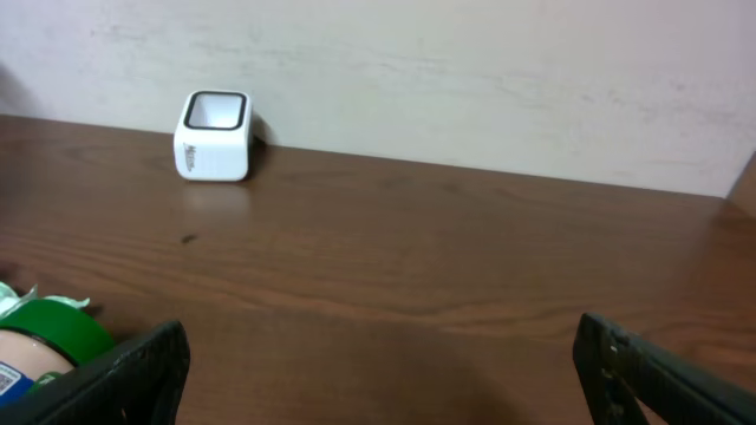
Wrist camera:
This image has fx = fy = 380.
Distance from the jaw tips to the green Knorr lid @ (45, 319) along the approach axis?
approximately 9.5 centimeters
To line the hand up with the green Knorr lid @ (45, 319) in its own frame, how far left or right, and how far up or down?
18.5 centimeters to the left, 7.3 centimeters down
